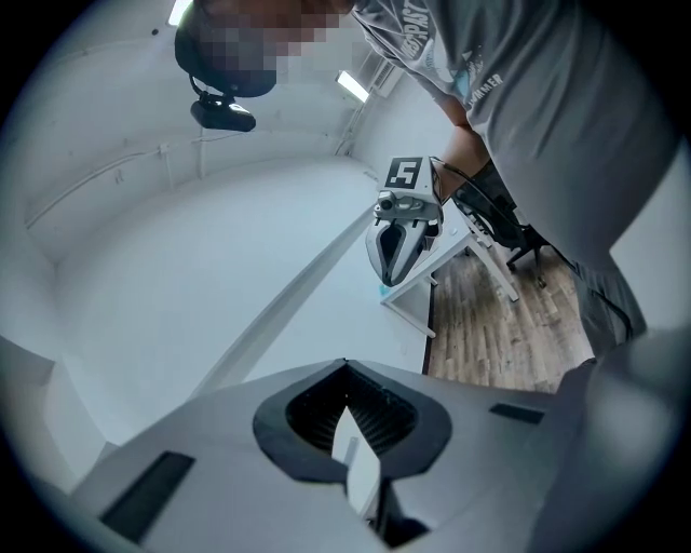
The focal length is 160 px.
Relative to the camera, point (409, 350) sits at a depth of 1.31 metres.
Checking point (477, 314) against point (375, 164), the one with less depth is point (477, 314).
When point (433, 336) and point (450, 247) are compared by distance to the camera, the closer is point (450, 247).
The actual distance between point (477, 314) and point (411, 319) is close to 0.60 metres.
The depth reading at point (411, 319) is 1.48 metres.
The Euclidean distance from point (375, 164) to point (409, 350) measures 4.03 metres.
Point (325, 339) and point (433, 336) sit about 1.11 metres from each other.
